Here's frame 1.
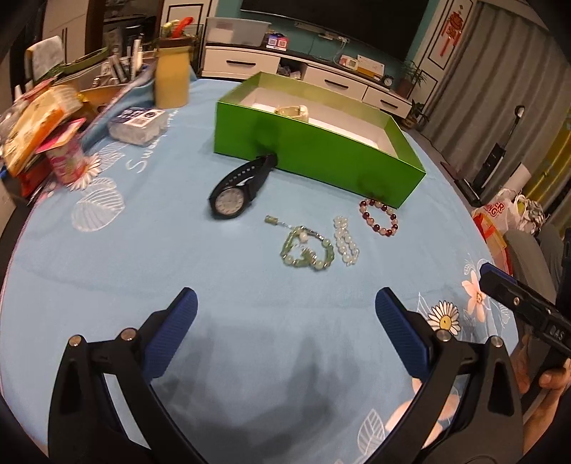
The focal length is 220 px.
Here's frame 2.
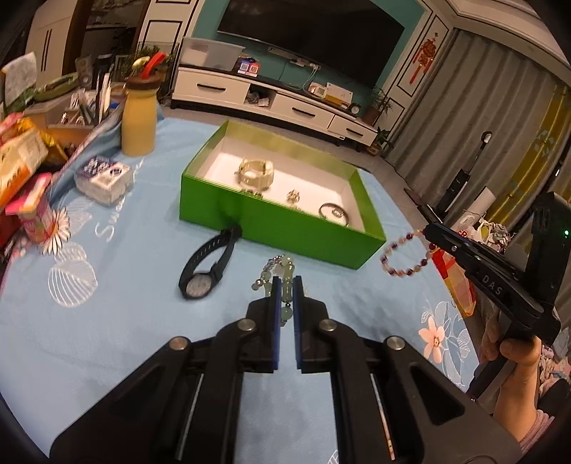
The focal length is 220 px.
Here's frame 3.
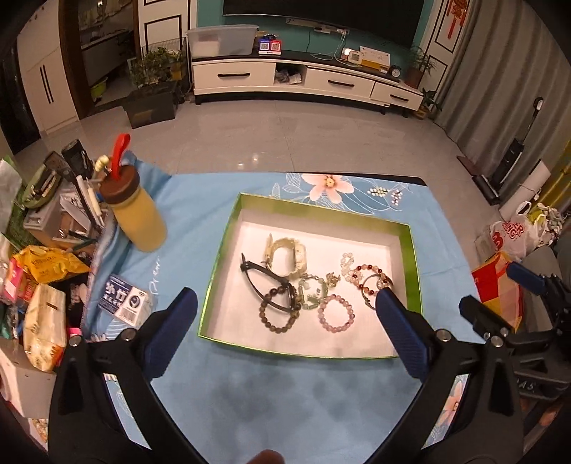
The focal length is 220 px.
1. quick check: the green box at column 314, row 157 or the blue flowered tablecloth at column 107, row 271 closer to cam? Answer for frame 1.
the blue flowered tablecloth
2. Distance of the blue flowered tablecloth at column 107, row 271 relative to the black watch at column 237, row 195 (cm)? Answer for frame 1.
~14.2 centimetres
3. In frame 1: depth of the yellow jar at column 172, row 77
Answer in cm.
~28.0 centimetres
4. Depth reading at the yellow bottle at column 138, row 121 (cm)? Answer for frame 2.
~27.3 centimetres
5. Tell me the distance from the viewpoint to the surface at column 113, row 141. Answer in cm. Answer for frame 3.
~113.2 centimetres
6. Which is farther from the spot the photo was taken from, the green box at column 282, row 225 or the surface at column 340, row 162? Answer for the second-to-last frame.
the surface at column 340, row 162
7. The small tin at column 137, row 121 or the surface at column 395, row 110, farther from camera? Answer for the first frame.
the surface at column 395, row 110
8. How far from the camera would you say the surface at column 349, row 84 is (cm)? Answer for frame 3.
~145.3 centimetres
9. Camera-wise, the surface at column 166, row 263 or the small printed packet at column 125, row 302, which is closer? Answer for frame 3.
the small printed packet at column 125, row 302
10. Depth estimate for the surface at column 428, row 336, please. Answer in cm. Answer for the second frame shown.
~28.1 centimetres
